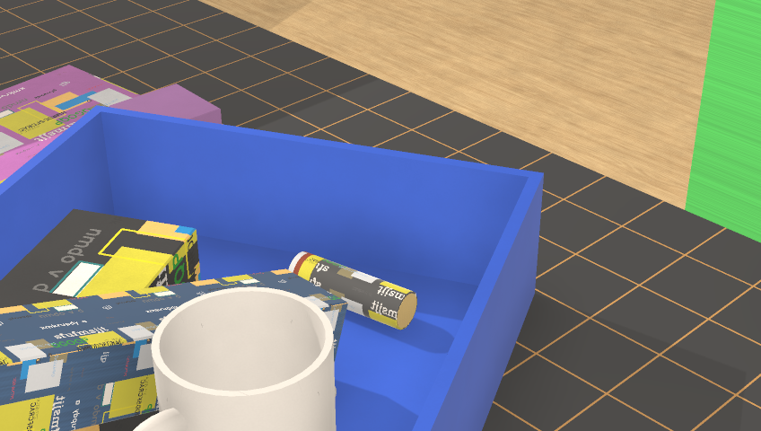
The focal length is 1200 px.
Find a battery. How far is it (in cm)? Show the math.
Location: (359, 290)
Edge pixels: (289, 267), (413, 313)
Size in pixels = √((413 - 289)² + (313 - 267)²) = 132 px
Actual size ≈ 7.3 cm
Distance = focal length × actual size / size in pixels = 1200 × 7.3 / 132 = 66.4 cm
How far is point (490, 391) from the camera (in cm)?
56.6
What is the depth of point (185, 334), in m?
0.481
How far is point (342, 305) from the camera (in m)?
0.562
